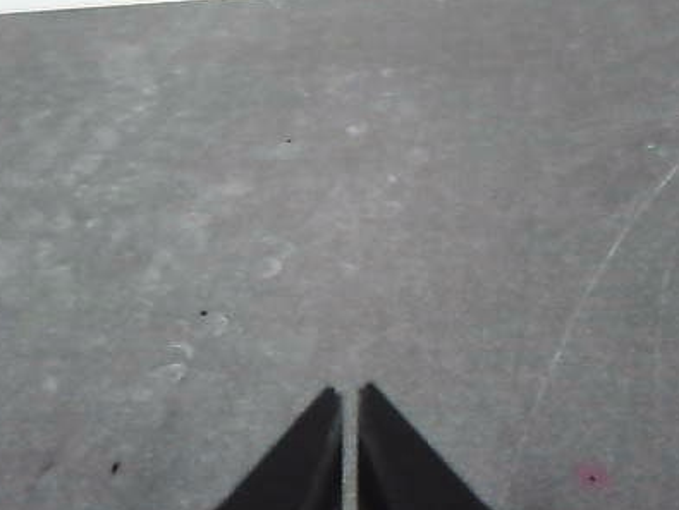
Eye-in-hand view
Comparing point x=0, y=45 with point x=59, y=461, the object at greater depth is point x=0, y=45.
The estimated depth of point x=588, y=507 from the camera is 241 mm.
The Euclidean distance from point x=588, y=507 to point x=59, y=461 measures 177 mm.
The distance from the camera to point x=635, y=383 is 279 mm.
